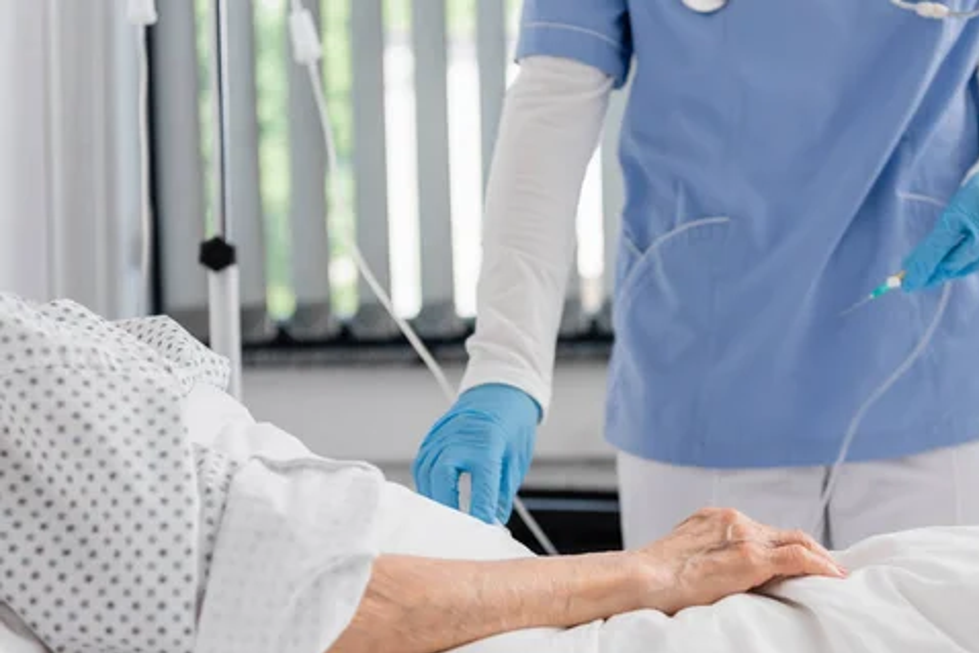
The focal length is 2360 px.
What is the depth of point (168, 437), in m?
1.53
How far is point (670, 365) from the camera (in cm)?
216.6
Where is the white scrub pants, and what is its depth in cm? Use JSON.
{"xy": [853, 498], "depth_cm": 213.2}
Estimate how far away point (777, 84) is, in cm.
209.9
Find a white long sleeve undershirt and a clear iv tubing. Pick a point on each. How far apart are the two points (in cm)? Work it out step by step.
White long sleeve undershirt: pixel (568, 150), depth ~ 213.2 cm
Clear iv tubing: pixel (879, 394), depth ~ 211.0 cm
Gap in the image plane ~ 35.5 cm
Depth gap = 213.2 - 211.0 = 2.2 cm
Total distance = sqrt(gap in the image plane**2 + depth gap**2) = sqrt(35.5**2 + 2.2**2) = 35.6 cm
